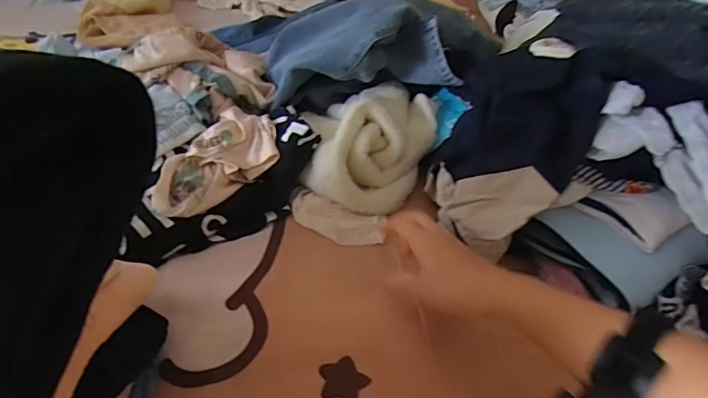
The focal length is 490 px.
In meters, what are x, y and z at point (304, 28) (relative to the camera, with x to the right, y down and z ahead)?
(-0.073, -0.248, 0.713)

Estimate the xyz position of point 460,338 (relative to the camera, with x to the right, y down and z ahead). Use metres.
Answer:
(0.099, 0.130, 0.456)

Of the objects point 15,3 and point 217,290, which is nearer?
point 217,290

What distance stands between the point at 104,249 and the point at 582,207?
47.5 centimetres

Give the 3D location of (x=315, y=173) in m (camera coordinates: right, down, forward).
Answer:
(-0.047, -0.031, 0.596)

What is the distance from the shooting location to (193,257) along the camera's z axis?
0.52 meters

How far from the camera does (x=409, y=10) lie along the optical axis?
70.3 cm

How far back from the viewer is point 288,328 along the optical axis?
461 mm

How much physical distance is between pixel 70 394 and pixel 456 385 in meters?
0.29

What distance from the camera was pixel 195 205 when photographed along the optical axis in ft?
1.75

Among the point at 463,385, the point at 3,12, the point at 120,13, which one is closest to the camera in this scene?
the point at 463,385

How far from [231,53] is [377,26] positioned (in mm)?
217

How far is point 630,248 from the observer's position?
0.51 m

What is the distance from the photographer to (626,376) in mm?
306

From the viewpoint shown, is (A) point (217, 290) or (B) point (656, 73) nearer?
(A) point (217, 290)

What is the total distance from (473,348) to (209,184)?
0.33 metres

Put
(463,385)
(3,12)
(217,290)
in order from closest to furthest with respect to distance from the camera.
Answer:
(463,385) < (217,290) < (3,12)

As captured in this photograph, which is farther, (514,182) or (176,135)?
(176,135)

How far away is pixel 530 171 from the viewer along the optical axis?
0.51 m

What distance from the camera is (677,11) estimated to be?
54.3cm

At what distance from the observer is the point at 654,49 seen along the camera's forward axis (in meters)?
0.56

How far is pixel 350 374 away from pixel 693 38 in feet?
1.65

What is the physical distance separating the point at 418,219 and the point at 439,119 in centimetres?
25.9
